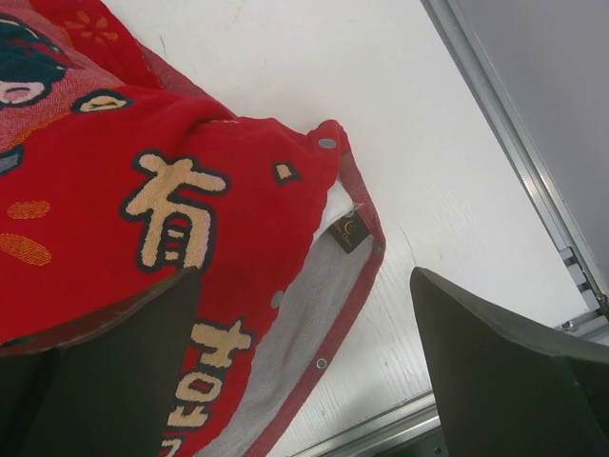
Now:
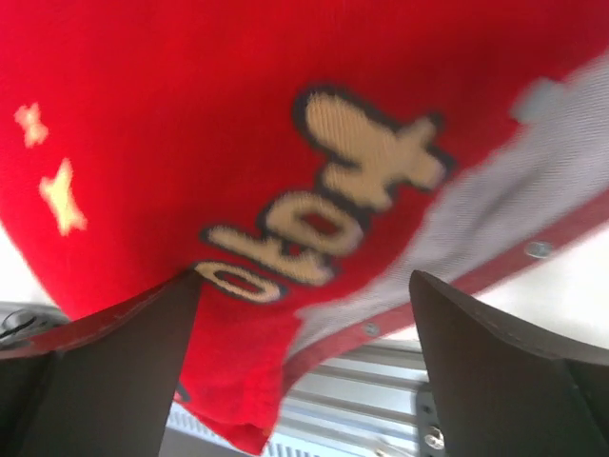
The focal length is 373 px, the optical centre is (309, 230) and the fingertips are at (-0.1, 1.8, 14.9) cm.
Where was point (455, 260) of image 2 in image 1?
[280, 389]
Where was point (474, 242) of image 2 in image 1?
[286, 373]
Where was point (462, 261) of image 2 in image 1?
[285, 388]
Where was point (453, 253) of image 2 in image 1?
[277, 385]
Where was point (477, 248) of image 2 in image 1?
[290, 376]
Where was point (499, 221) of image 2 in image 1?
[294, 354]
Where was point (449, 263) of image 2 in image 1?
[278, 392]
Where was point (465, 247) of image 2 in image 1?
[283, 378]
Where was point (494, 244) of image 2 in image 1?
[297, 369]
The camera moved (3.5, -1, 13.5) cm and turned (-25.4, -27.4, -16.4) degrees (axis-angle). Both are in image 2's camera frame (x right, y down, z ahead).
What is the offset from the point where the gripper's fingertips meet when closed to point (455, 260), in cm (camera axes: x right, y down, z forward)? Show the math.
Match in image 1: (280, 389)
Lens distortion: too large to triangulate
Depth by eye ≈ 18.7 cm
Right of the camera = (x - centre x) · depth / focal length = (455 - 309) · 18.7 / 373 = 7.3 cm
Down from the camera = (y - centre y) · depth / focal length = (260 - 230) · 18.7 / 373 = 1.5 cm
From the fingertips = (right, down, depth) - fingertips = (7.3, 1.5, 18.7) - (-0.1, 1.8, 14.9) = (7.4, -0.3, 3.8) cm
Between the fingers? no
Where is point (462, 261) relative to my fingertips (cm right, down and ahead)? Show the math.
Match in image 1: (285, 388)
Lens distortion: too large to triangulate
Depth by eye ≈ 18.7 cm
Right of the camera = (x - centre x) · depth / focal length = (462 - 309) · 18.7 / 373 = 7.7 cm
Down from the camera = (y - centre y) · depth / focal length = (261 - 230) · 18.7 / 373 = 1.6 cm
From the fingertips = (right, down, depth) - fingertips = (7.7, 1.6, 18.7) - (-0.1, 1.8, 14.9) = (7.8, -0.2, 3.8) cm
Between the fingers? no
